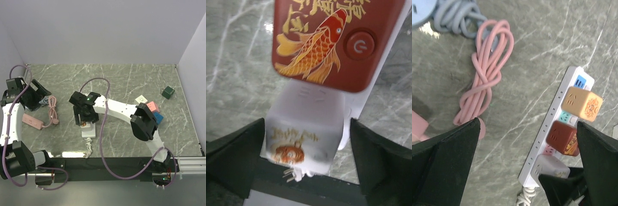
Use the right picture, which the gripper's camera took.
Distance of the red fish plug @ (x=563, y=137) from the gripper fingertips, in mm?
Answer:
209 mm.
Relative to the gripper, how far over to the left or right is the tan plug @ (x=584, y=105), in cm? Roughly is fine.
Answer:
Right: 10 cm.
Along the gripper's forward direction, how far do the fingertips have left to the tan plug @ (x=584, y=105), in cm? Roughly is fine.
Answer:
13 cm.
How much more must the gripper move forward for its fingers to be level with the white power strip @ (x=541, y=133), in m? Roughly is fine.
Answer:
0.11 m.
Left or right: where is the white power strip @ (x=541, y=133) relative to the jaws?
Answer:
Right.
